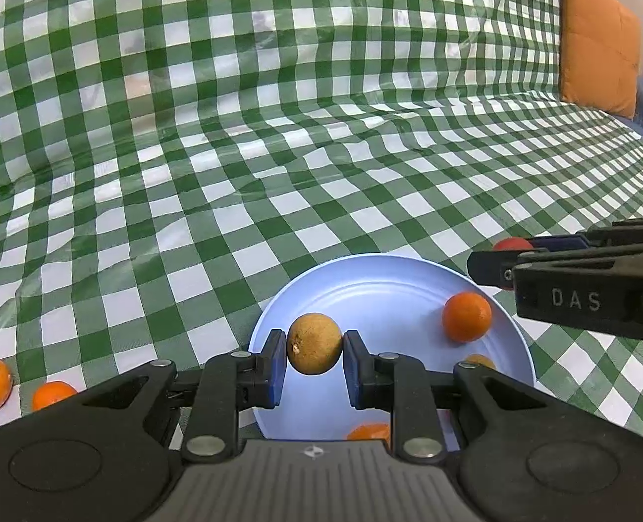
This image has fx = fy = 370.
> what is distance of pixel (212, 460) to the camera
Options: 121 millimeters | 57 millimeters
57 millimeters
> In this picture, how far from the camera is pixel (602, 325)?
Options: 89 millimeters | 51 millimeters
89 millimeters
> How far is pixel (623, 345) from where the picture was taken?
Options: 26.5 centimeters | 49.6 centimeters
26.5 centimeters
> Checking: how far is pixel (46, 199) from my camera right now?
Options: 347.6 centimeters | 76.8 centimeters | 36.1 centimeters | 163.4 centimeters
36.1 centimeters
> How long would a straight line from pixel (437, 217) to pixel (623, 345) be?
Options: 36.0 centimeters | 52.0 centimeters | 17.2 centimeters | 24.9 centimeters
24.9 centimeters
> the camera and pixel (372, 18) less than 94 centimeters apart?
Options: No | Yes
Yes
